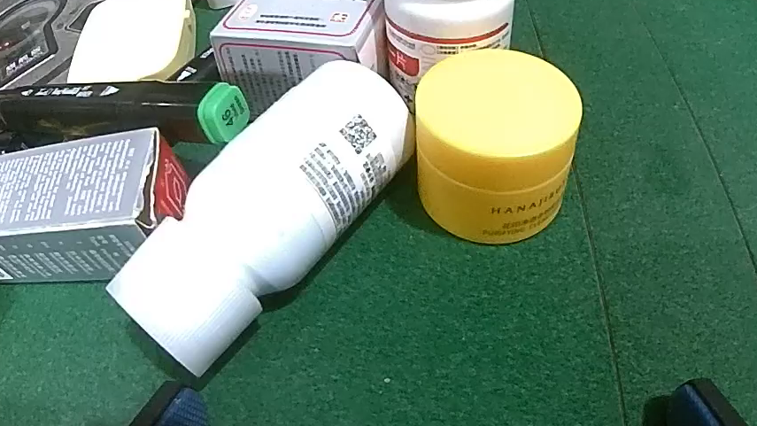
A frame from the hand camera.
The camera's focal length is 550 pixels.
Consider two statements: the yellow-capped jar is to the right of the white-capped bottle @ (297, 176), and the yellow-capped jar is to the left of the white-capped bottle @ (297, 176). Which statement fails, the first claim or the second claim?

The second claim.

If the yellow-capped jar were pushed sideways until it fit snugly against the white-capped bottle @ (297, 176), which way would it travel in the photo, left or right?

Left.

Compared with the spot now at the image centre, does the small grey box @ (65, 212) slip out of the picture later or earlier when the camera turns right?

Earlier.

